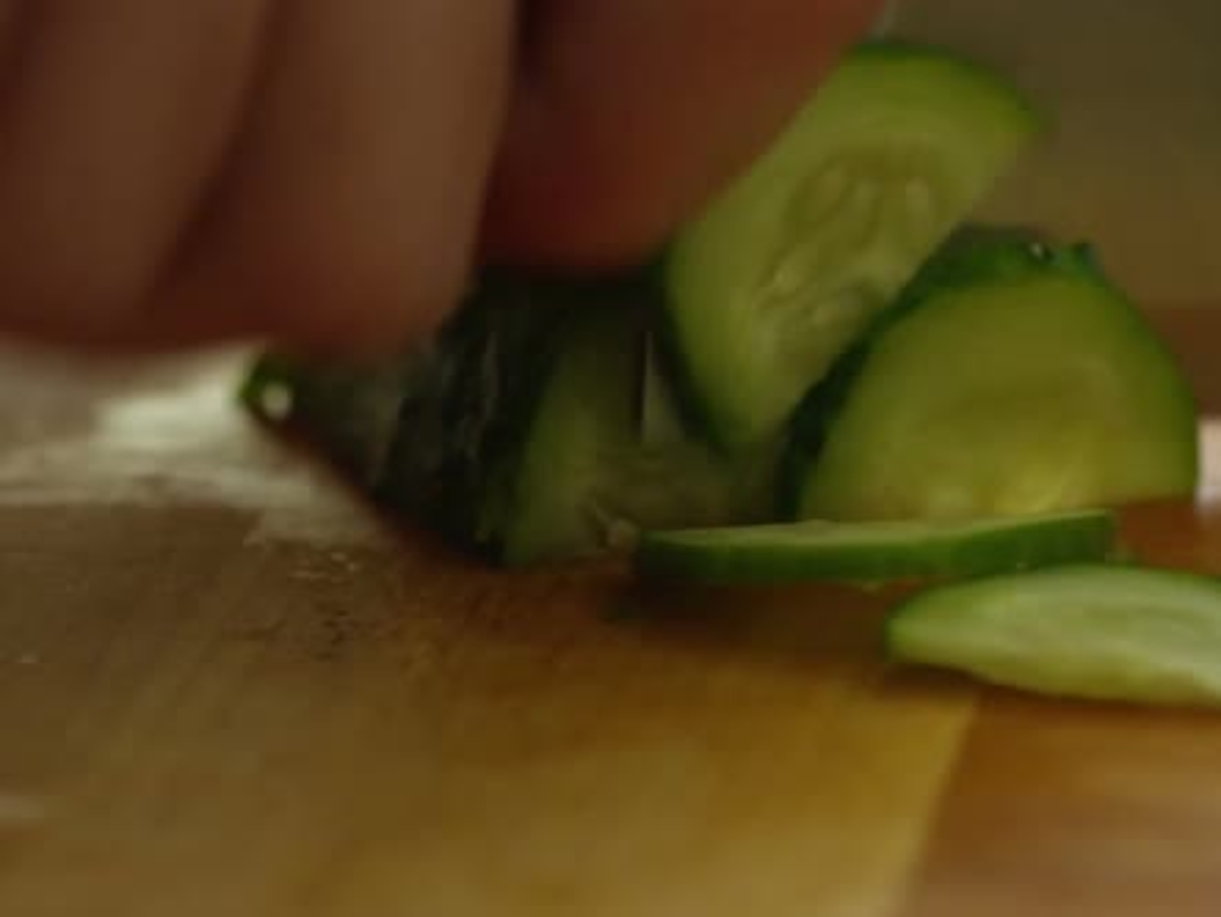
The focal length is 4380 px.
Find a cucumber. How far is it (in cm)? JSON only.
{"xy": [504, 423], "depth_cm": 38.4}
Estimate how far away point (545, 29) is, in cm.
32.4
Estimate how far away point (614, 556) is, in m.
0.386
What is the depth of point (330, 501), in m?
0.404
